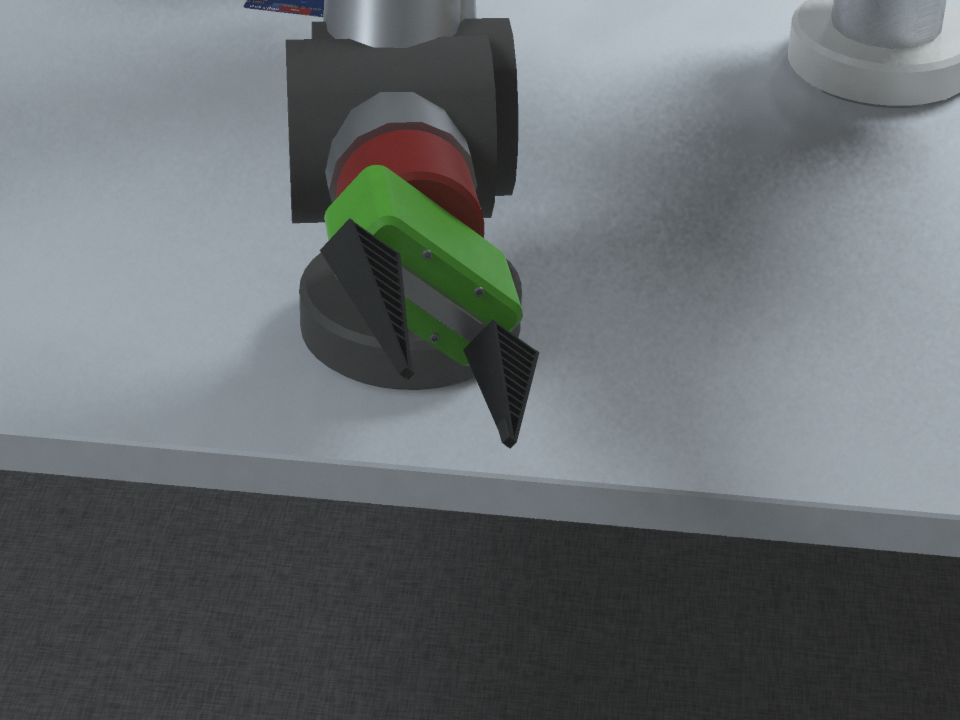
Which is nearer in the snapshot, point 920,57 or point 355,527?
point 920,57

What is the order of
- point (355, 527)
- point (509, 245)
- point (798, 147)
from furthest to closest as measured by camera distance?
point (355, 527)
point (798, 147)
point (509, 245)

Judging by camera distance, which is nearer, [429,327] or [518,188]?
[429,327]

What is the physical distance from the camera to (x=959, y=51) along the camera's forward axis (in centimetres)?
153.5

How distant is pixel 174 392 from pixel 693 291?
0.334 metres

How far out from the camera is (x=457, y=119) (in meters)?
1.127

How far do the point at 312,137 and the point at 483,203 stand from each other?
4.01 inches

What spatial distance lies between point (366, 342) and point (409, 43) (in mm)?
181

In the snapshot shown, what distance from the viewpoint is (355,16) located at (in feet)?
3.788

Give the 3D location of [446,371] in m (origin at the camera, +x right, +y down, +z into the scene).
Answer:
(-0.020, 0.007, 1.232)

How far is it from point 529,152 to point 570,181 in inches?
1.85

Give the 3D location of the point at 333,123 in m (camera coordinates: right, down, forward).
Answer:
(-0.078, -0.125, 1.121)

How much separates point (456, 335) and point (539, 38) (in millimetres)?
623

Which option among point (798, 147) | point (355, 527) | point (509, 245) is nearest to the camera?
point (509, 245)

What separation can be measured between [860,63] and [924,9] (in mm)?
61

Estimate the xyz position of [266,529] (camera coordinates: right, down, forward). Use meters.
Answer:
(-0.227, 0.180, 2.244)

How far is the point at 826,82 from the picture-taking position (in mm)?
1541

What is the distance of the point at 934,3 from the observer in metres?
1.526

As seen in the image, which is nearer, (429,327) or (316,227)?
(429,327)

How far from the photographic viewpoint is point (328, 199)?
44.92 inches

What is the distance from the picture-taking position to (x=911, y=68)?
1516 mm

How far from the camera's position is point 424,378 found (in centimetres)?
123.1

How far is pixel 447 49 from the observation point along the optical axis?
1145mm
